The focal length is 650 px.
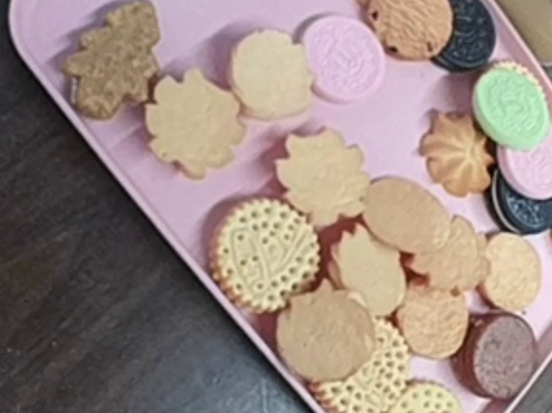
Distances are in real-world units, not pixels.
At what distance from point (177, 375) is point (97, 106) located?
0.383 feet

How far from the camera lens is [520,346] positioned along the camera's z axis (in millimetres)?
302

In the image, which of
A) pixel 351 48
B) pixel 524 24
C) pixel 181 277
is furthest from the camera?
pixel 524 24

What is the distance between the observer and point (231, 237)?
266 millimetres

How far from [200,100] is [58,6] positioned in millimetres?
77

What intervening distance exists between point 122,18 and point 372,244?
14.7cm

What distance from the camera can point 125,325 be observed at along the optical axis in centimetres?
26.1

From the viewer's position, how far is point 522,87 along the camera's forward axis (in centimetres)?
31.7

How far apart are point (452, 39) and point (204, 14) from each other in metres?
0.126

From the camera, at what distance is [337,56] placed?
0.301m

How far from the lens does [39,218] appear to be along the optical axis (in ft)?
0.835

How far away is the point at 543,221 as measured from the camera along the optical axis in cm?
32.2

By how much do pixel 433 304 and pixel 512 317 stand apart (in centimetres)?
4.3

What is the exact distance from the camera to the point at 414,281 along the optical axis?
0.969ft

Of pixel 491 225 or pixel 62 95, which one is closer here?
pixel 62 95

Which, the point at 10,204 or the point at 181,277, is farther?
the point at 181,277

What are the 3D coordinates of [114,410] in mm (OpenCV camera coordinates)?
(-67, 84, 255)

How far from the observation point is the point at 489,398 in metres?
0.297

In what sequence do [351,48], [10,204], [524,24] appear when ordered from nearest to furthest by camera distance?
1. [10,204]
2. [351,48]
3. [524,24]

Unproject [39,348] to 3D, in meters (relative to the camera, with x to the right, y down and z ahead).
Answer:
(-0.096, 0.058, 0.248)

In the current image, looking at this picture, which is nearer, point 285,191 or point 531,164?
point 285,191

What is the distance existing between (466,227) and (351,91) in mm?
85

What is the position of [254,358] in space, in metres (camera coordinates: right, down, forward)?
(-0.009, 0.066, 0.278)
